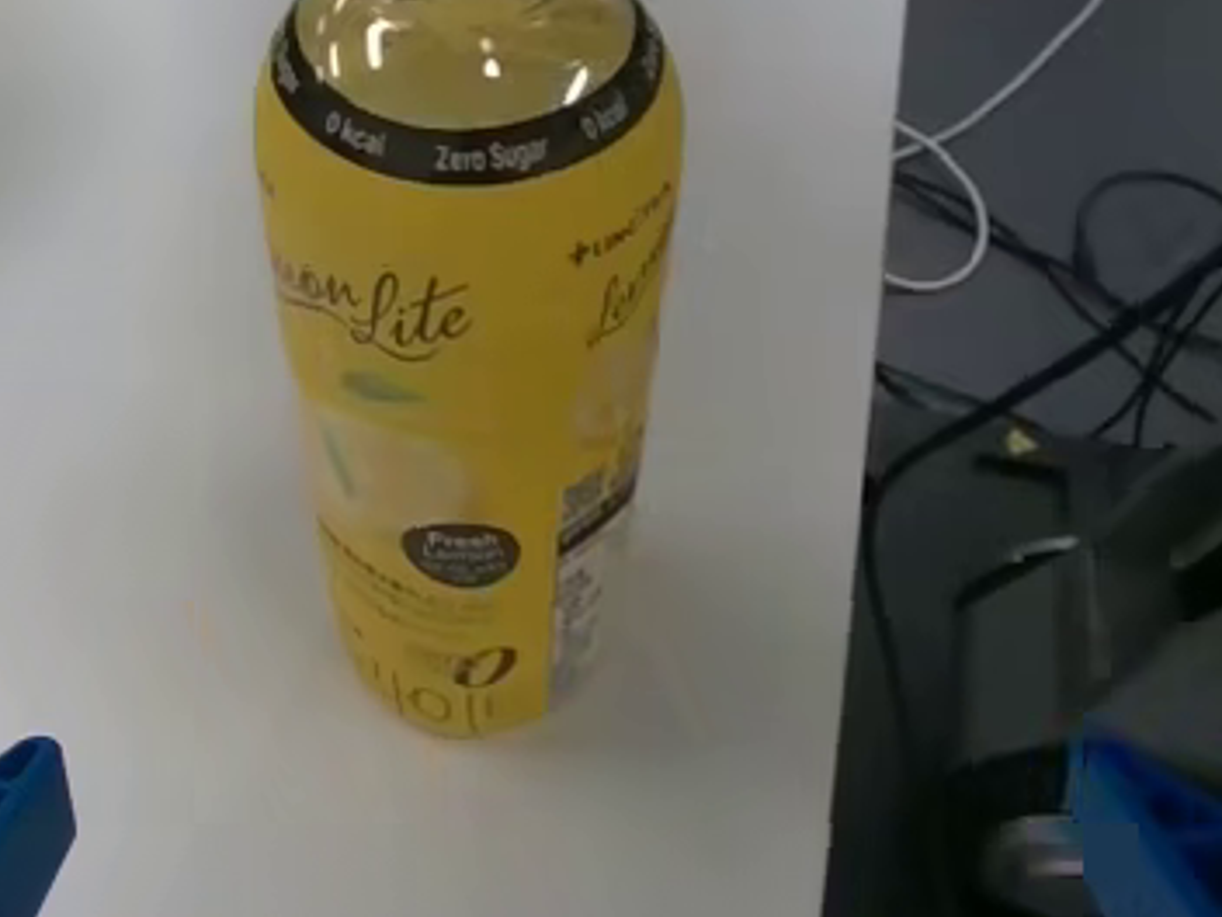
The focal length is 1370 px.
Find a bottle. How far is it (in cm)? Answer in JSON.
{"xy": [470, 175], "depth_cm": 17.5}
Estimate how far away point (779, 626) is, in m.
0.322
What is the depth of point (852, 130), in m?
0.436
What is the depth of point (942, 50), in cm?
167.4
